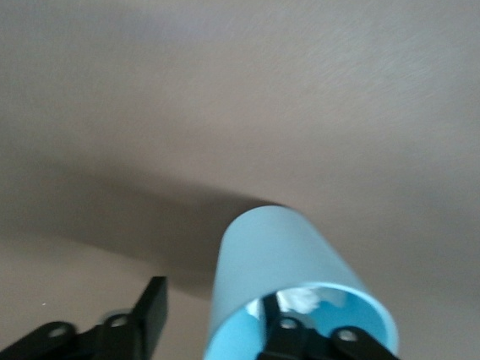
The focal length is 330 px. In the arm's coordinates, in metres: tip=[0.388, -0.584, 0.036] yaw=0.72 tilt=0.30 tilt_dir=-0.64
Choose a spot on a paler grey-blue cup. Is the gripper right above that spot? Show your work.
Paler grey-blue cup: pixel (274, 251)
Spot straight below the gripper: (211, 307)
Gap right in the picture ≈ 0.027 m
Gap up in the picture ≈ 0.043 m
Picture right, in the arm's axes = (cos(yaw), sin(yaw)) = (cos(0.72), sin(0.72)) = (0.752, 0.659)
Picture up, in the arm's axes = (-sin(yaw), cos(yaw)) = (-0.659, 0.752)
Move = gap right · picture right + gap up · picture up = 0.027 · (0.752, 0.659) + 0.043 · (-0.659, 0.752) = (-0.008, 0.050) m
Goal = tip + move = (0.388, -0.584) + (-0.008, 0.050) = (0.380, -0.534) m
Distance to move = √((-0.008)² + 0.050²) = 0.051 m
Lined up (within 0.02 m)? 0.051 ≥ 0.02, so no
